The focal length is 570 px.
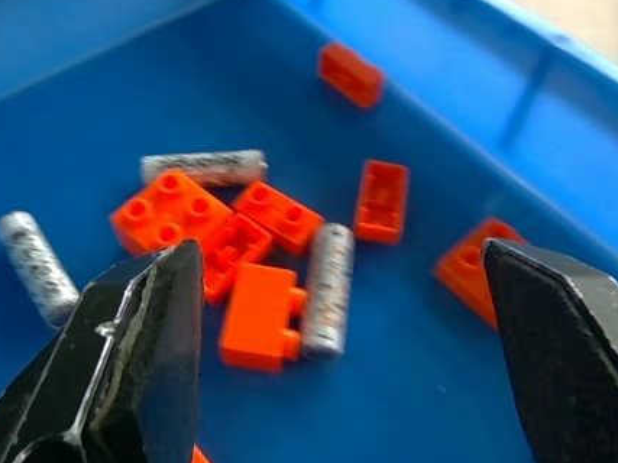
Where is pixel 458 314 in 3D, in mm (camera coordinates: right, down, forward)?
(50, 28, 199)

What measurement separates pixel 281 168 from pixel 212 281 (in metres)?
0.062

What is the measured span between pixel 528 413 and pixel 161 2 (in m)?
0.249

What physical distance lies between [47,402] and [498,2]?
0.199 meters

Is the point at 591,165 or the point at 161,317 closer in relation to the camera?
the point at 161,317

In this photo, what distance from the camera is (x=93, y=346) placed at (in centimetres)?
6.5

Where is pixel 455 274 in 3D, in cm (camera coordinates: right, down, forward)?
(4.9, 1.4, 19.9)

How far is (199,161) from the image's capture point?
21.6 cm

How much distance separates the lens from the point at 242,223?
20.2cm

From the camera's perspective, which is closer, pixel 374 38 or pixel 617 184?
pixel 617 184

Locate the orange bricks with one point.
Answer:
[200,232]

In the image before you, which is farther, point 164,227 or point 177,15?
point 177,15

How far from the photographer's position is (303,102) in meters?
0.252

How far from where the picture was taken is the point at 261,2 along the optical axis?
0.287 meters

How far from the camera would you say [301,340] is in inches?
7.20

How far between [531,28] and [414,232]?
0.082 metres

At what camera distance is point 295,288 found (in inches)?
7.52

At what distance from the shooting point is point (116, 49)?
0.867ft
